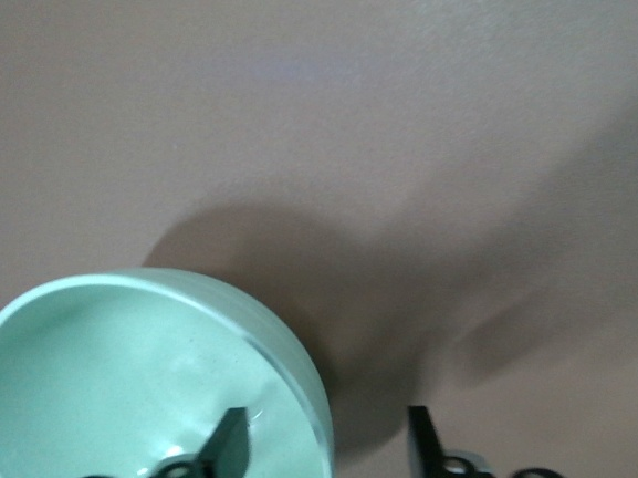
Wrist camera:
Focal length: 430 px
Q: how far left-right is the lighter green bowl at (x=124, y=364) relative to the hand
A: 0.083 m to the left
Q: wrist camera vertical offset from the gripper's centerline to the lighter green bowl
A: 0.019 m up
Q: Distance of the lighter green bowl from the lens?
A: 0.173 m
